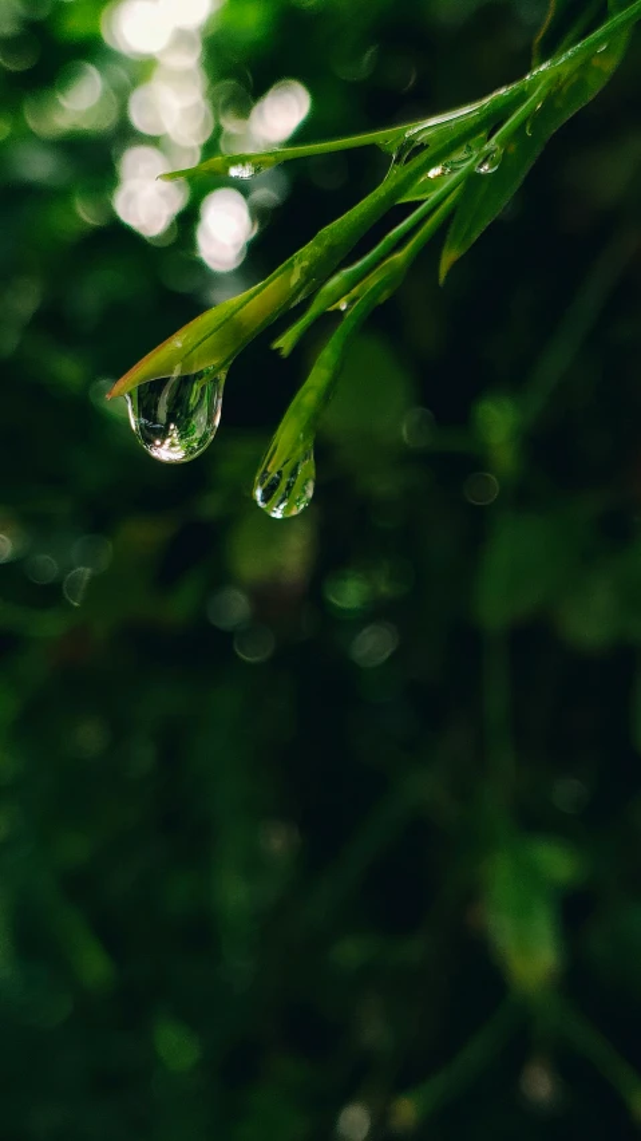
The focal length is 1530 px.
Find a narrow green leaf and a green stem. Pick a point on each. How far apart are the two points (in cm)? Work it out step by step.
Narrow green leaf: pixel (526, 150), depth ≈ 6.9 cm
Green stem: pixel (325, 146), depth ≈ 6.8 cm
Offset in the image plane ≈ 0.9 cm
Depth offset = 6.9 - 6.8 = 0.1 cm
Total distance = sqrt(offset in the image plane^2 + depth offset^2) = sqrt(0.9^2 + 0.1^2) = 0.9 cm
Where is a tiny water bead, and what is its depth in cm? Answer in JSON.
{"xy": [177, 414], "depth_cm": 7.7}
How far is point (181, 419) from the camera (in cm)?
7.7
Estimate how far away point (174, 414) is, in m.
0.08
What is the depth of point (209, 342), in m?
0.07
